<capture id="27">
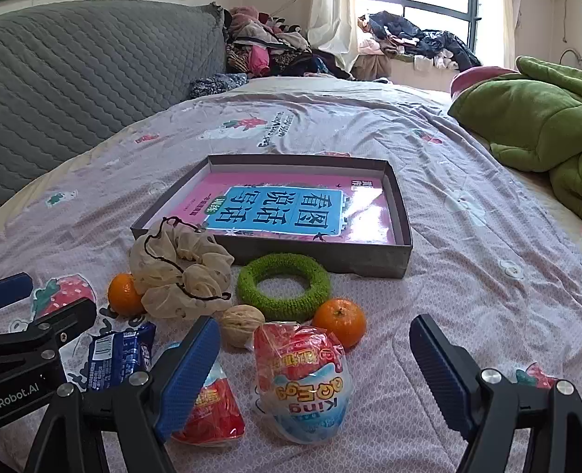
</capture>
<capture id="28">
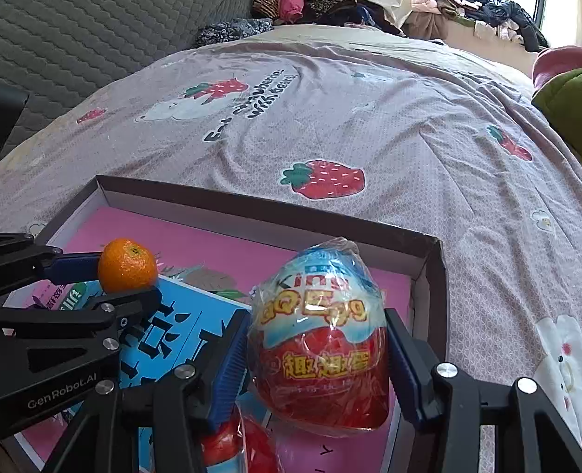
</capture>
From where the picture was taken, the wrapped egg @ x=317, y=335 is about 3 inches away.
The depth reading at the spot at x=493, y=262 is 7 inches.
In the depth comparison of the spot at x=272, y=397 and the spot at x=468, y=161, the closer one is the spot at x=272, y=397.
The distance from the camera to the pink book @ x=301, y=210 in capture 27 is 14 inches.
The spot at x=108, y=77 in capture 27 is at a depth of 30 inches.
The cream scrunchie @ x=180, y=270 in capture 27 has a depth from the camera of 9 inches.
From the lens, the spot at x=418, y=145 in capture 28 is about 11 inches away.
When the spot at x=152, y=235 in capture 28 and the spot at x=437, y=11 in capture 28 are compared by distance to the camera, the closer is the spot at x=152, y=235 in capture 28.
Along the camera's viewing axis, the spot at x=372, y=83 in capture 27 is 56 inches out.
